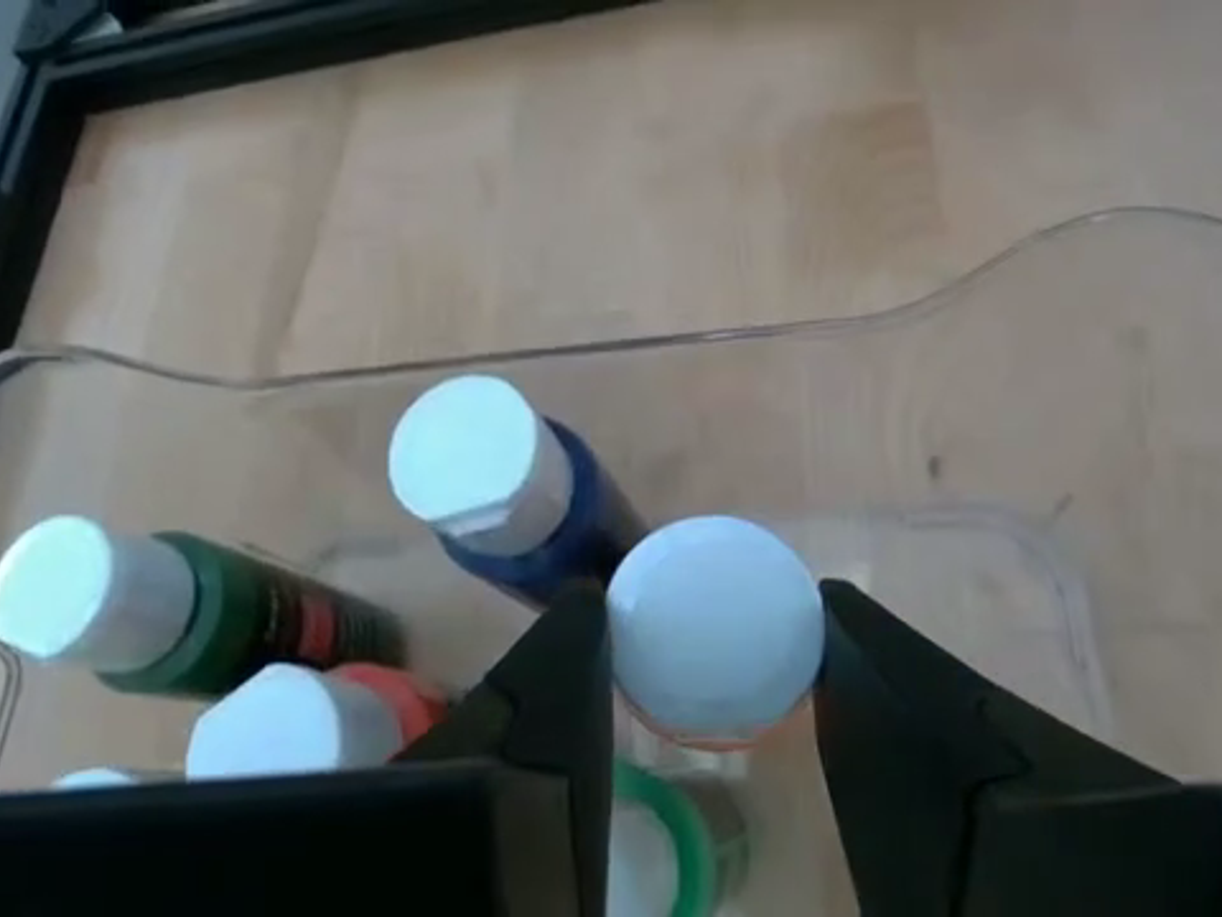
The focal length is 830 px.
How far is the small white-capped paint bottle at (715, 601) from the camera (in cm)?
9.4
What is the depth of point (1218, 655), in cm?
18.5
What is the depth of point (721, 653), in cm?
9.2
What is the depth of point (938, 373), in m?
0.222
